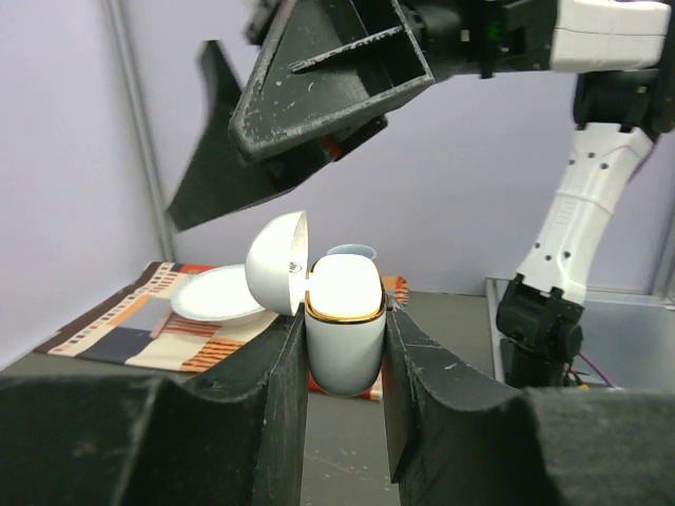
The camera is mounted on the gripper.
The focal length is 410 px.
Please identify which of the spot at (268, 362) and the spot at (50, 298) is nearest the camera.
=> the spot at (268, 362)
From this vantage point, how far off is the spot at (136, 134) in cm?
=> 86.7 centimeters
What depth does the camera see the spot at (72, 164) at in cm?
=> 73.4 centimeters
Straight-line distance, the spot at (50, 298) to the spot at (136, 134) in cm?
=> 37.4 centimeters
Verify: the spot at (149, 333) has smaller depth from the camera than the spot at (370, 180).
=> yep
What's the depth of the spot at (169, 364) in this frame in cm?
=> 60.5 centimeters
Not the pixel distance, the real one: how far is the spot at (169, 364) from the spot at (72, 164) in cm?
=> 41.7 centimeters
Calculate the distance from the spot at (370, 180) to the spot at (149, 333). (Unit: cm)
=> 48.0 centimeters
